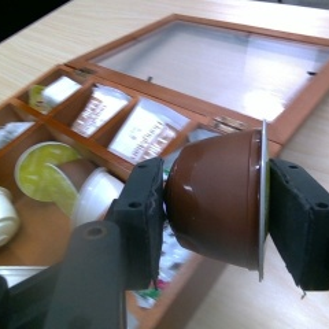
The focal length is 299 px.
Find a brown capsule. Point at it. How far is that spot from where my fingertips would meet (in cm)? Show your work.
Where the fingertips would meet: at (212, 181), depth ≈ 11.2 cm
Brown capsule: at (207, 191), depth ≈ 8.9 cm
Forward = object depth - fingertip depth = 8.9 - 11.2 = -2.3 cm
Right of the fingertips ≈ -0.3 cm
Down from the fingertips ≈ 0.2 cm
Total distance = √(forward² + right² + down²) = √((-2.3)² + (-0.3)² + 0.2²) = 2.3 cm
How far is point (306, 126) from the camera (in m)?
0.269
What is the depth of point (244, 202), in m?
0.085
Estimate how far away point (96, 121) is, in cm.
27.2
